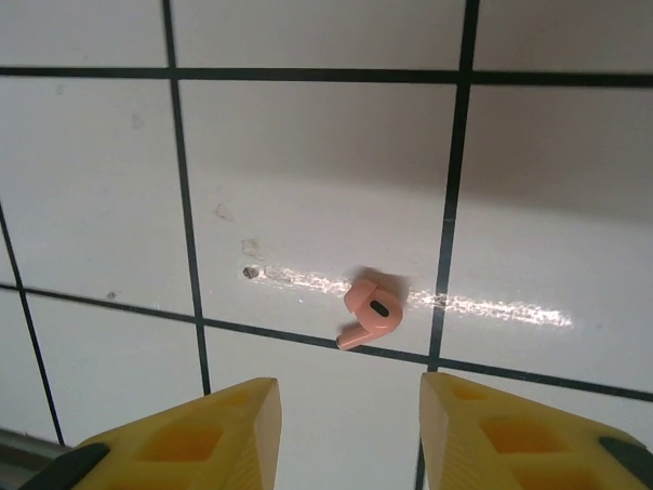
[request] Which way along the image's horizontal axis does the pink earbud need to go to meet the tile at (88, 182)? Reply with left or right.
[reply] left
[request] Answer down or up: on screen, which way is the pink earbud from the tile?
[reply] down
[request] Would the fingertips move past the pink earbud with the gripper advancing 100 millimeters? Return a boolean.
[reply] true
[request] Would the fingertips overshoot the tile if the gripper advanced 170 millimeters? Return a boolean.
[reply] true
